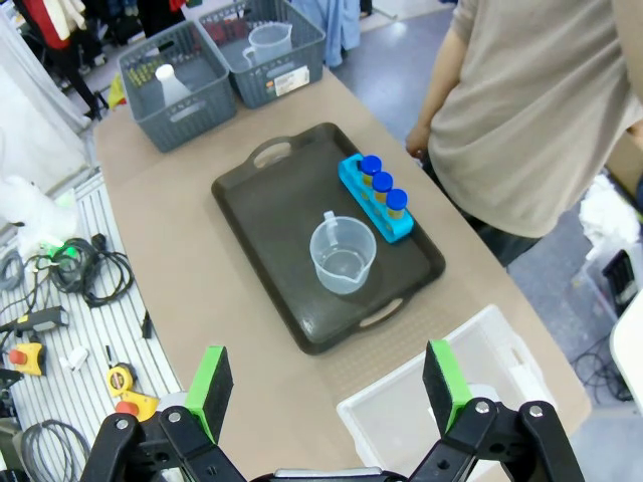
Let me know the depth of the tray at (270, 211).
=> It's about 26.8 inches away.
distance camera point (424, 286)
=> Its depth is about 23.1 inches.
Point (342, 354) is how far from the camera?
=> Its depth is about 22.8 inches.
What's the depth to point (183, 61)?
=> It's roughly 33.8 inches from the lens.
How far back from the lens is point (328, 243)?
=> The camera is 23.5 inches from point (328, 243).
